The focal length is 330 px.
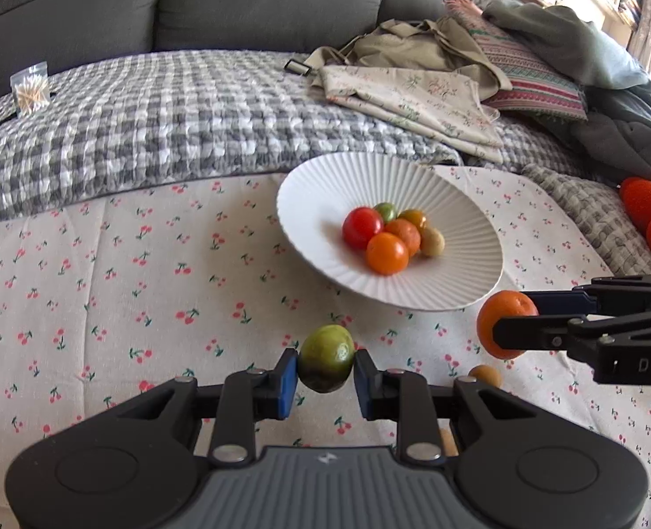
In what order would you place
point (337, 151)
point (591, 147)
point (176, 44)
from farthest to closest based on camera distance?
point (176, 44), point (591, 147), point (337, 151)

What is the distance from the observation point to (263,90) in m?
0.42

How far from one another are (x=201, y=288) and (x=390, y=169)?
240 mm

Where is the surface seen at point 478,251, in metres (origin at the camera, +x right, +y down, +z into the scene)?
(0.147, -0.014, 0.293)

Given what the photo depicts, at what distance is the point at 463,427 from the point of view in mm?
77

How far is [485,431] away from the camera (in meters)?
0.06

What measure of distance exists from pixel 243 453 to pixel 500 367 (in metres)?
0.25

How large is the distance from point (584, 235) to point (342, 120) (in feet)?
1.31

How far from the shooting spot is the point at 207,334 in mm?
225

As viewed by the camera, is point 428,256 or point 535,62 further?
point 535,62

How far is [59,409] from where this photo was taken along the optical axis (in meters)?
0.16

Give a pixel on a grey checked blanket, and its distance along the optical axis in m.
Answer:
(154, 128), 0.318 m

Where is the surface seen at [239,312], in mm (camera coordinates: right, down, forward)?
(-65, 36, 241)

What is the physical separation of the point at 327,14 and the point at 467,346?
31.78 inches

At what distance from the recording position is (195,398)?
0.289ft

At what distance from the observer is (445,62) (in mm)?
585

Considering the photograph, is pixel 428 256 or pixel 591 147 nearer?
pixel 428 256

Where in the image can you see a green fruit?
[327, 358]

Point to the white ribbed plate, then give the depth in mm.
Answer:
(455, 287), 258 mm

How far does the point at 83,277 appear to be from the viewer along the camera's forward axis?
23.3 centimetres
